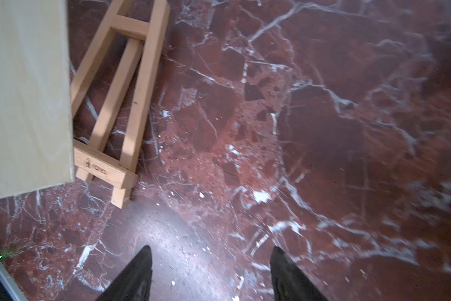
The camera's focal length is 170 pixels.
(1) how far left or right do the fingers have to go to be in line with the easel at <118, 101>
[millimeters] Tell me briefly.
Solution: Approximately 142mm to the left.
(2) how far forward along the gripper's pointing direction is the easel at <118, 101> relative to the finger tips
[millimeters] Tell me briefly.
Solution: 208mm ahead.
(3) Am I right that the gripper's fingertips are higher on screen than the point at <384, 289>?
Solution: Yes.
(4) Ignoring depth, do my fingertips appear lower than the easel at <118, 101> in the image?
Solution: Yes.
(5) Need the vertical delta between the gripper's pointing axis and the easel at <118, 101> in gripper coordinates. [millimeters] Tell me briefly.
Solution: Target offset 38mm up.
